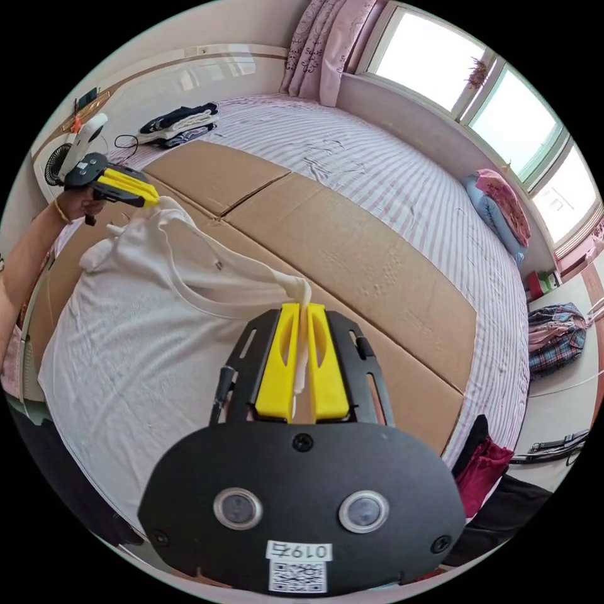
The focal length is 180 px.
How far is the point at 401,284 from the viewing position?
0.34 meters

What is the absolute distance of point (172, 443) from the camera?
0.17 meters

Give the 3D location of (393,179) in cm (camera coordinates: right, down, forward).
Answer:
(37.4, -52.1, 55.4)

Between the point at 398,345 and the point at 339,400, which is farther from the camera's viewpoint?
the point at 398,345

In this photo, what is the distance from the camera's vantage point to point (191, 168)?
36.2 cm

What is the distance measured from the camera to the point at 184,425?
0.603ft

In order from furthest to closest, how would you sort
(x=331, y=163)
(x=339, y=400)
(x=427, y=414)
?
(x=331, y=163)
(x=427, y=414)
(x=339, y=400)

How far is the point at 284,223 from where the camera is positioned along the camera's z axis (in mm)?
334

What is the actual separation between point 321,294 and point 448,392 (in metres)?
0.35

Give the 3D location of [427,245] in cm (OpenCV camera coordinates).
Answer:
(38.0, -18.8, 43.6)

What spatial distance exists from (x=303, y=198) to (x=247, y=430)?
0.43 m

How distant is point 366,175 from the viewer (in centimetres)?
52.0

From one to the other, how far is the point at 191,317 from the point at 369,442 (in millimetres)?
269

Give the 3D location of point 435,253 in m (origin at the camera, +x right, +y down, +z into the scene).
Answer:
(0.401, -0.160, 0.429)

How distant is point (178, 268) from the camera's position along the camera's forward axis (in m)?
0.24

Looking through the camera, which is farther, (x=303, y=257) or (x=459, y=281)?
(x=459, y=281)

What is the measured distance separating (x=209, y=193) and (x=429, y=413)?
0.67 meters

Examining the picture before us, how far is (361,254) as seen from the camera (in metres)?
0.34

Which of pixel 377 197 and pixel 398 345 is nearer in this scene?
pixel 398 345

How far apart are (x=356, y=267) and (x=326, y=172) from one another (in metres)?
0.39

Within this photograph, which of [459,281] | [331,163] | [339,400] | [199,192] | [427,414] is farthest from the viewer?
[331,163]

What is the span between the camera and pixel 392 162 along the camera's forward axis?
0.63 meters

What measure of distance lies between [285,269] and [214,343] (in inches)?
6.60
